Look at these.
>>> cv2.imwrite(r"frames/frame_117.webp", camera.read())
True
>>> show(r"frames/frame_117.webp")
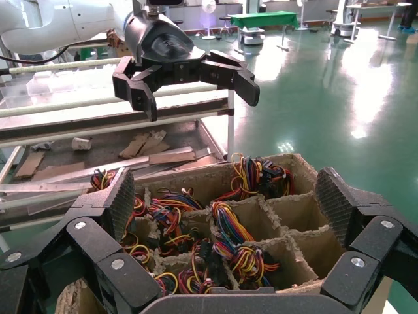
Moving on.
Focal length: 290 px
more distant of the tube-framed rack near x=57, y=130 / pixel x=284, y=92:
Pixel x=284, y=92
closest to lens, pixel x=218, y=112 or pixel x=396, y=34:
Pixel x=218, y=112
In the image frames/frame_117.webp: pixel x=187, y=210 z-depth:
1.5 feet
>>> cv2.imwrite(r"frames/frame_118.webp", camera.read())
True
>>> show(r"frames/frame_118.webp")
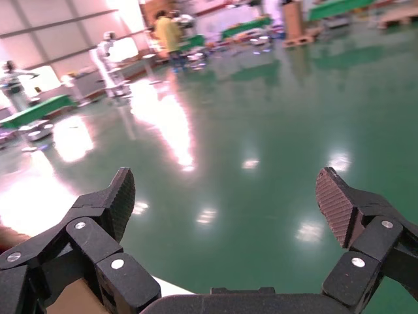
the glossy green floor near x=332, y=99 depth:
11.4 feet
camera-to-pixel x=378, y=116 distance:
9.2 feet
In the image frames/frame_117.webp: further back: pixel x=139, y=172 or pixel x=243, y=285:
Pixel x=139, y=172
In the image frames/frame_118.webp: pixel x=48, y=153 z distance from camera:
15.4 feet
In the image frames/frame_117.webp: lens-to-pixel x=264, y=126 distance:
9.9 feet
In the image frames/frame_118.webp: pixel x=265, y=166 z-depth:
8.3 feet
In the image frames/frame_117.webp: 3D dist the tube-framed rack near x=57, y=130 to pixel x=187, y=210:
2.8 feet
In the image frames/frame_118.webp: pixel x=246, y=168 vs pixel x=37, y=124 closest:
Pixel x=246, y=168
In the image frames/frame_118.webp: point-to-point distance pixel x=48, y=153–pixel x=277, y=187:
13.3 feet
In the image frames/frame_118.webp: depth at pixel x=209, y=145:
10.6 feet
